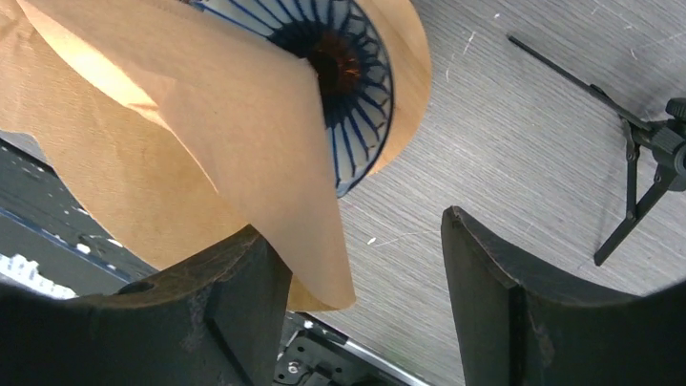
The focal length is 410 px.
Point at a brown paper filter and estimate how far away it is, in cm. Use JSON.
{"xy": [166, 108], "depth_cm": 10.1}
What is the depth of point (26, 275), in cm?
38.3
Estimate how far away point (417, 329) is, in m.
0.367
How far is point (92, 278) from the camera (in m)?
0.378
